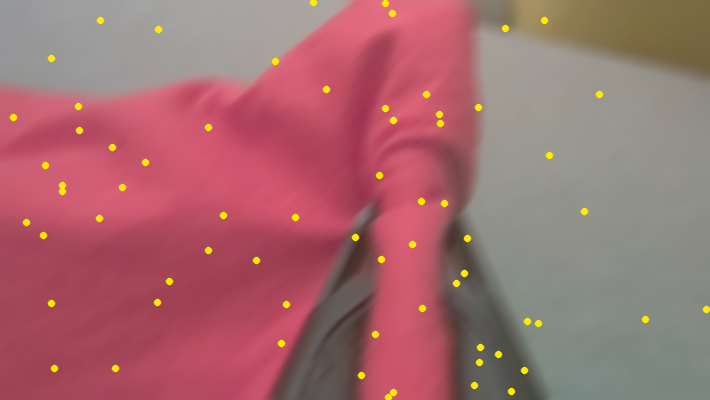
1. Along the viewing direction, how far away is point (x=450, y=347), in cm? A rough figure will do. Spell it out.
seven centimetres
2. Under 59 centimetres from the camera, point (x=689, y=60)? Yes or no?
yes
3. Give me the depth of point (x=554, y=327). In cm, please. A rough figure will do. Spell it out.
sixteen centimetres
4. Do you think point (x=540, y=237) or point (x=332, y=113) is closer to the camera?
point (x=332, y=113)
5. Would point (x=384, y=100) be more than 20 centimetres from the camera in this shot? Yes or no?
no
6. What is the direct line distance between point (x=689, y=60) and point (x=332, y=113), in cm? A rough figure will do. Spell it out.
forty-nine centimetres
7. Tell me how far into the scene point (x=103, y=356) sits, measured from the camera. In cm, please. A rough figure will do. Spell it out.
eleven centimetres
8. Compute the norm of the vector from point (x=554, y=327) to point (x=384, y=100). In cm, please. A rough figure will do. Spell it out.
eleven centimetres
